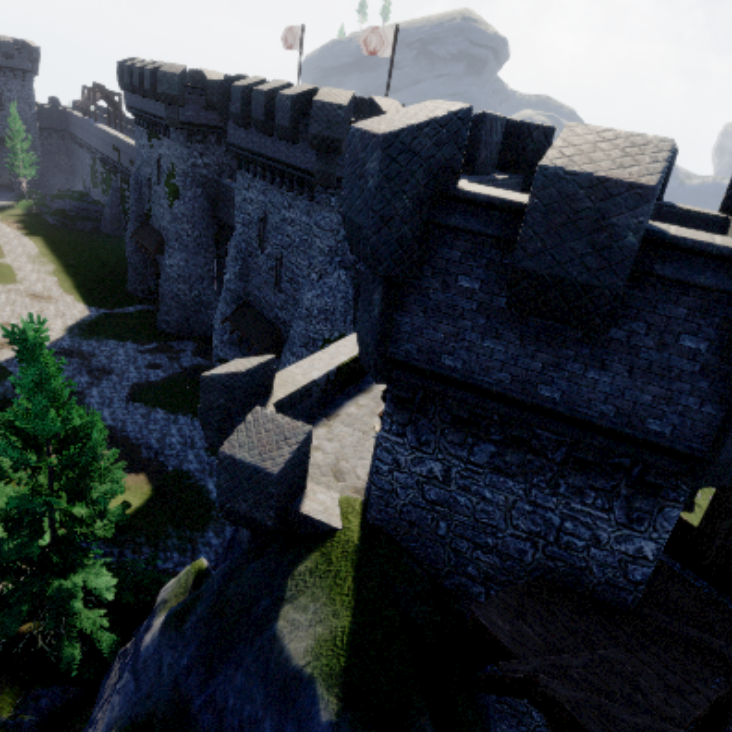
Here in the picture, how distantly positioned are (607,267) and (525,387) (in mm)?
2109

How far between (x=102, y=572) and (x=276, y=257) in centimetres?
1843

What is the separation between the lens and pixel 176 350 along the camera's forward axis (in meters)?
42.5

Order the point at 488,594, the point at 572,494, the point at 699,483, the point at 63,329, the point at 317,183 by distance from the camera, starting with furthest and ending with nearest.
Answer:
the point at 63,329 > the point at 317,183 > the point at 488,594 > the point at 572,494 > the point at 699,483

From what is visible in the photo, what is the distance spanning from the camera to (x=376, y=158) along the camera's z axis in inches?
309

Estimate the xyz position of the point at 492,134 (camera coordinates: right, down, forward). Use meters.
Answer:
(2.20, -3.95, 10.54)

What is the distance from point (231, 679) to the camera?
10511mm

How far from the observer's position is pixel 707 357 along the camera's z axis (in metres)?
7.27

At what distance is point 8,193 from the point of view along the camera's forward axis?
7985cm

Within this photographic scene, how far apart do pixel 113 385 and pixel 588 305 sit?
3398cm

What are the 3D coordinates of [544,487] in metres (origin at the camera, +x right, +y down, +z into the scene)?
(2.88, 1.96, 9.26)

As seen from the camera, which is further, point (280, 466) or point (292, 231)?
point (292, 231)

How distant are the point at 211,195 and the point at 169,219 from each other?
3.59 m

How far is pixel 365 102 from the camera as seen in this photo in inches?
1422

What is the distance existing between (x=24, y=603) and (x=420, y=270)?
44.4ft

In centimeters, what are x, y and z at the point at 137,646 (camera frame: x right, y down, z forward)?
(-541, 668, 1371)

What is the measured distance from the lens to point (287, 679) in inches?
368

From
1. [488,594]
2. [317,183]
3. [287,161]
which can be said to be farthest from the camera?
[287,161]

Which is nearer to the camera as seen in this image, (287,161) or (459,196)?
(459,196)

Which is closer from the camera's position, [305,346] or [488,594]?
[488,594]

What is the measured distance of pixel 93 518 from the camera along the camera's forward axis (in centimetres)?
1658

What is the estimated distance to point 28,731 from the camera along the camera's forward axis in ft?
53.5

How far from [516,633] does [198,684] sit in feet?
21.4
